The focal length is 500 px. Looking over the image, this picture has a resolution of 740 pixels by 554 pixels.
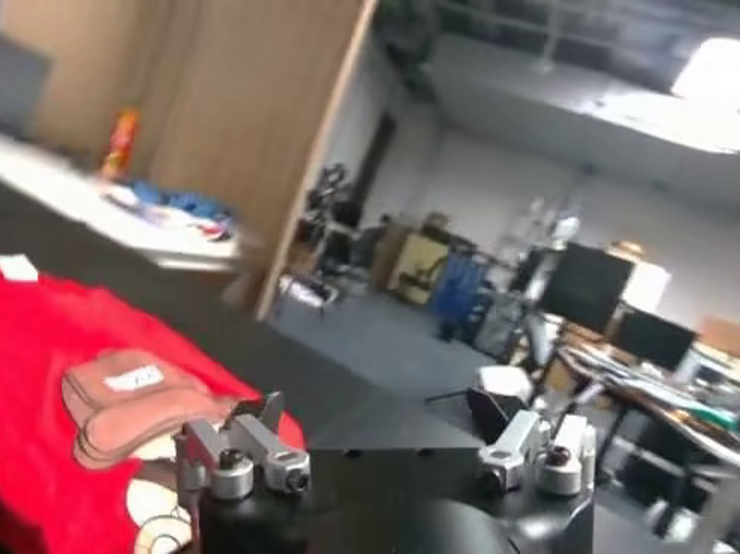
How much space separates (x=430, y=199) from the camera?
5.801 m

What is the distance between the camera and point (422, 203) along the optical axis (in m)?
5.812

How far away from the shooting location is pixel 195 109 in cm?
152.3

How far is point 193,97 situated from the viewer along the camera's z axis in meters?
1.521

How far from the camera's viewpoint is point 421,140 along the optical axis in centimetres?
579.7

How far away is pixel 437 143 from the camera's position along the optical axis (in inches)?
227.32

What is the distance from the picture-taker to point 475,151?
5.727m

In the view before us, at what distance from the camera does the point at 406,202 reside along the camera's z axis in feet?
19.143
